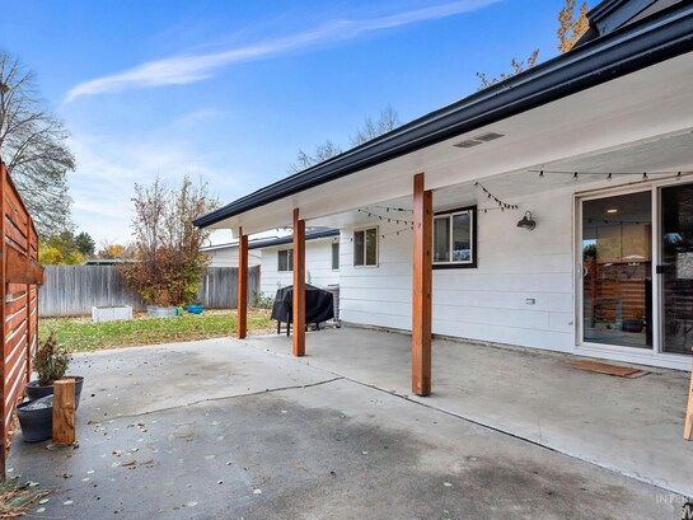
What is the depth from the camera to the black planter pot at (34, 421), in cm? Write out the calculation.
Opposite edges: (35, 398), (35, 442)
Actual size parallel to the image plane ≈ 30.9 cm
Apparent size = 442 - 398 = 44 px
Focal length ≈ 410 px
Depth = focal length · actual size / apparent size = 410 · 30.9 / 44 = 287.9 cm
